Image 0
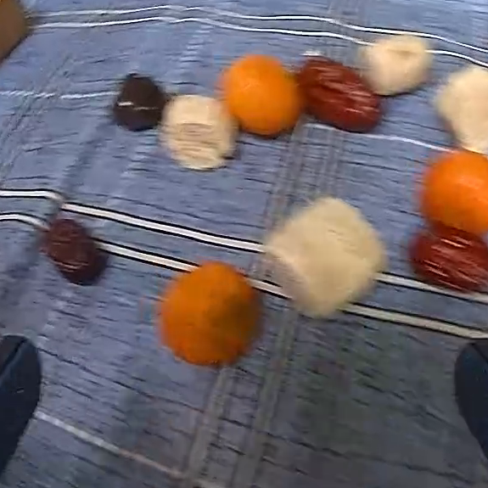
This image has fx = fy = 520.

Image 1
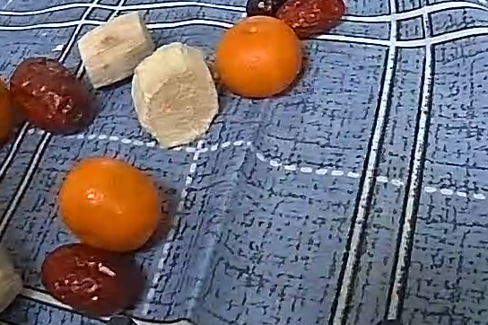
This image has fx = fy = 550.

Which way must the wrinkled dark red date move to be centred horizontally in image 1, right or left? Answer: right
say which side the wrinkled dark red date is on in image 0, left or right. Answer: right
